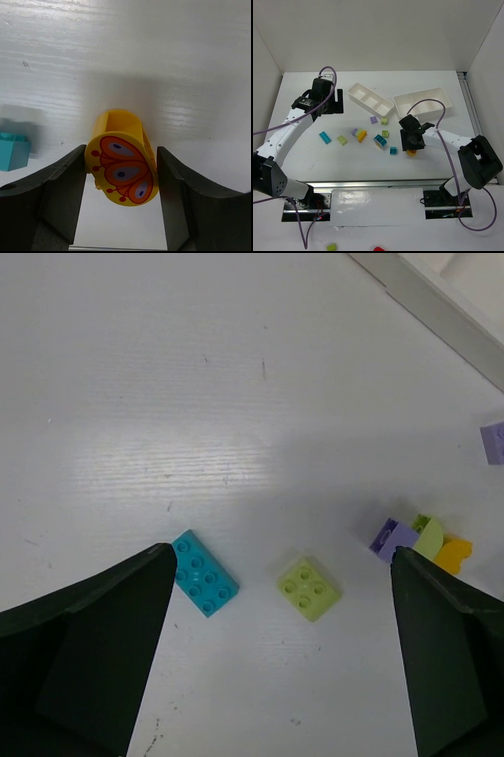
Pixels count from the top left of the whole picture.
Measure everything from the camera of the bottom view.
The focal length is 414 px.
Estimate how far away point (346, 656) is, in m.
0.349
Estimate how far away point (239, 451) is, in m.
0.329
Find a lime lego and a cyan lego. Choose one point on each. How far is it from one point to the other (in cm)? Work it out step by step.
Lime lego: at (309, 588), depth: about 32.2 cm
Cyan lego: at (206, 572), depth: about 31.9 cm
Difference across the image: about 8.1 cm
Depth difference = 32.2 - 31.9 = 0.3 cm
Distance = sqrt(difference across the image^2 + depth difference^2) = sqrt(8.1^2 + 0.3^2) = 8.1 cm
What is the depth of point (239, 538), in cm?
33.6
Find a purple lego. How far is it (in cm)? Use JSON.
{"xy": [393, 537], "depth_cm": 30.9}
